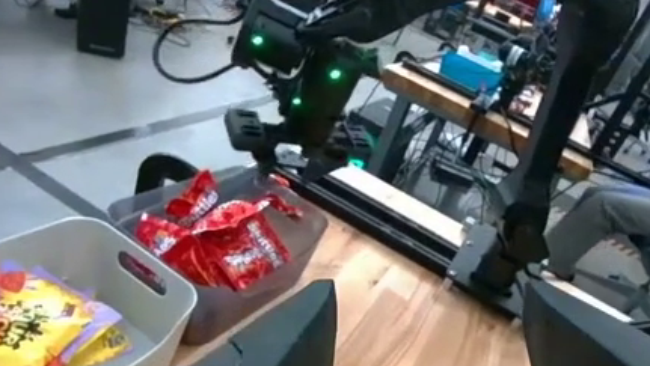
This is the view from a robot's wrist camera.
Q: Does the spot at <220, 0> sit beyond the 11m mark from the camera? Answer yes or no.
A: no
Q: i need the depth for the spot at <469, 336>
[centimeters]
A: About 57.9cm from the camera.
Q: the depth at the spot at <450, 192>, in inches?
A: Estimated at 109.0in.
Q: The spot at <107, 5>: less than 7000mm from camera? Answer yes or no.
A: yes
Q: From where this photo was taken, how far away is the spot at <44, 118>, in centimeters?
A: That's 241.6cm.
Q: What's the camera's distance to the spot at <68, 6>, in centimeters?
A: Looks like 368.5cm.
